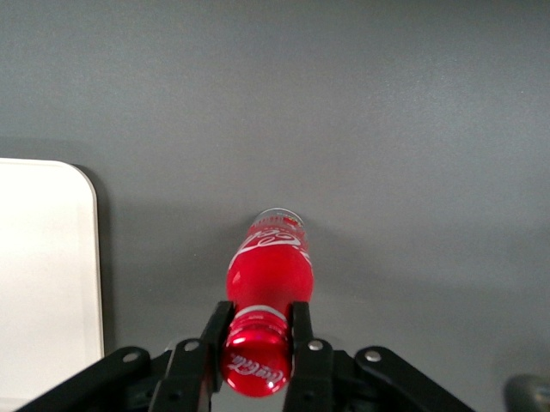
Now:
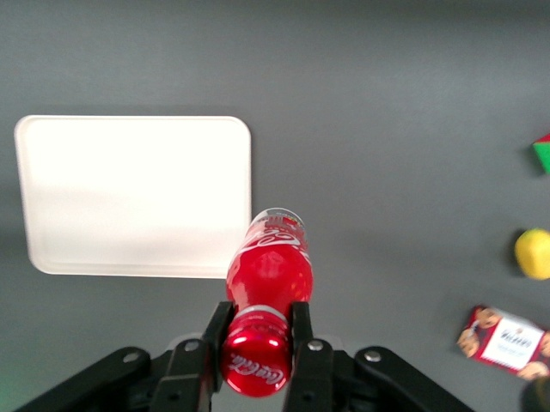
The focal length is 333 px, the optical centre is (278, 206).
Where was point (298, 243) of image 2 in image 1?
moved
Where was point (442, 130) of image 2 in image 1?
[447, 196]
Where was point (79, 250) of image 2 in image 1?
out of view
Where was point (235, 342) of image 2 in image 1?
moved
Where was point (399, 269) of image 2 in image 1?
out of view
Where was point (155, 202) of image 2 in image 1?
out of view
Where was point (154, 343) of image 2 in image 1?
out of view
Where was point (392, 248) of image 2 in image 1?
hidden
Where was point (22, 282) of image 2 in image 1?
out of view
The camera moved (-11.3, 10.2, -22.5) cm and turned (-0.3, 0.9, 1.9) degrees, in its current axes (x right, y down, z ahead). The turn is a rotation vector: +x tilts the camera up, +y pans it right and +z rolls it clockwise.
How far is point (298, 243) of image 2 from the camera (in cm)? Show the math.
Match in image 1: it moved, so can't triangulate
Depth by eye ≈ 20.4 cm
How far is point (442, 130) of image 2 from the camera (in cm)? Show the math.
Match in image 1: (447, 196)
Lens distortion: small
Corrected for the turn = (447, 196) rotated by (0.3, -0.9, -1.9) degrees = (440, 189)
Parallax in y = 189 - 130 = 59 px
Pixels from centre = 189 - 206 = -17 px
Depth = (focal length × move down - pixels from centre × move ahead) / parallax = (333 × 10.2 - (-17) × (-22.5)) / 59 = (3396.6 - 382.5) / 59 = 3014.1 / 59 = 51.1 cm
